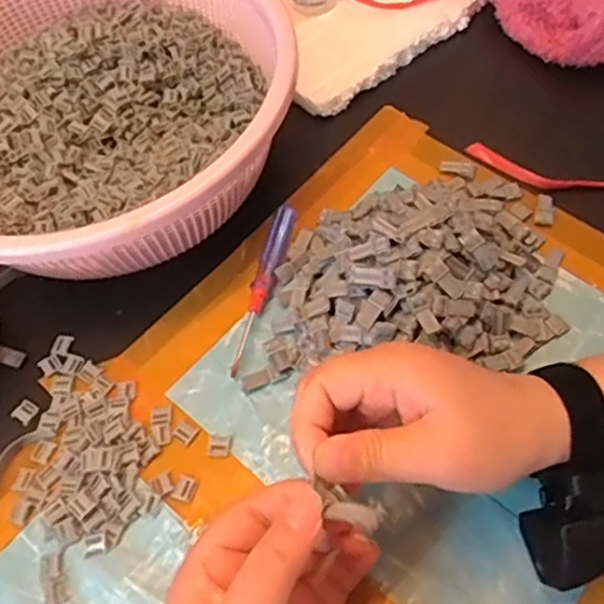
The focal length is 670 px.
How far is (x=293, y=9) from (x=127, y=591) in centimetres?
44.2

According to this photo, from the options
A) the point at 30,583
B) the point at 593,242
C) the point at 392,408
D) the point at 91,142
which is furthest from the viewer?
the point at 91,142

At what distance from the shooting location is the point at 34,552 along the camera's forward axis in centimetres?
38.7

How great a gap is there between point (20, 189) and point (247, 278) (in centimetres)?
15.8

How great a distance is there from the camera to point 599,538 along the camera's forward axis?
1.017 feet

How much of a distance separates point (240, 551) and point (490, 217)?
0.251m

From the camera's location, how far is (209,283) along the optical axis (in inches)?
17.72

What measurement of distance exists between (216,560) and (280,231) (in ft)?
0.723

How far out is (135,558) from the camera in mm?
379

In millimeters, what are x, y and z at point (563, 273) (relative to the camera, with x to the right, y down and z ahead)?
(171, -19, 425)

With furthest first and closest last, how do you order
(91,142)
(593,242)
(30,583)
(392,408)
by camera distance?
(91,142) → (593,242) → (30,583) → (392,408)

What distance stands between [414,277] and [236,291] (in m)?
0.120

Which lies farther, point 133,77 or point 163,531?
point 133,77

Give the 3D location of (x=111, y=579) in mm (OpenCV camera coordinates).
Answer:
(-97, 141, 376)

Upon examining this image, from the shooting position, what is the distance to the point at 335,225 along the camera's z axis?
45.1cm

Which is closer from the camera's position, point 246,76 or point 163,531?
point 163,531

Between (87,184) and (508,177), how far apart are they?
0.294 meters

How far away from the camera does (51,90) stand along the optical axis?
1.569 ft

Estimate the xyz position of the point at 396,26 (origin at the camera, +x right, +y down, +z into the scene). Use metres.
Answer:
(0.078, -0.228, 0.522)

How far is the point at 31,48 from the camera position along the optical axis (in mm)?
492

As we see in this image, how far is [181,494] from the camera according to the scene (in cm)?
39.0

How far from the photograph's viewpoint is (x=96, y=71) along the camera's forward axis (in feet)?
1.610
